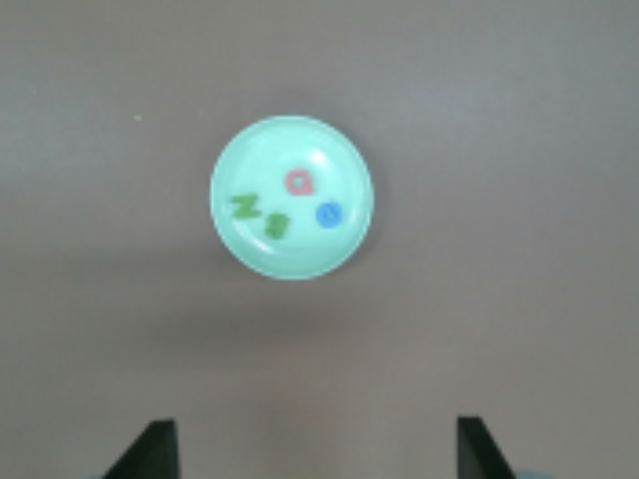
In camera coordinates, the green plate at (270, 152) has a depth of 59.3 cm.
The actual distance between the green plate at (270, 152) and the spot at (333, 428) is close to 38.1 cm.
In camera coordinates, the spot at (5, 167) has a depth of 63.2 cm.
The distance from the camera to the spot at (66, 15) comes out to 59.6 cm.
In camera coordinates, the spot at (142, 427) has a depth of 67.1 cm.
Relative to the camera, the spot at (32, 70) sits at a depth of 61.0 cm.
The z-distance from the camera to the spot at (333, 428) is 64.4 cm.
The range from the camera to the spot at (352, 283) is 61.1 cm.
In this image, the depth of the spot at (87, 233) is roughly 63.6 cm.
